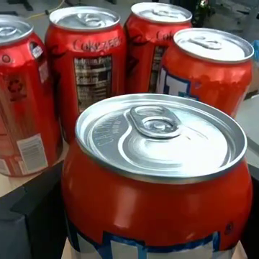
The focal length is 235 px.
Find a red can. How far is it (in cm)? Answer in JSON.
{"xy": [158, 165], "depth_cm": 6.4}
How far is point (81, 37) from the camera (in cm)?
16.4
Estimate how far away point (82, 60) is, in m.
0.17
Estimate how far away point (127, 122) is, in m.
0.08
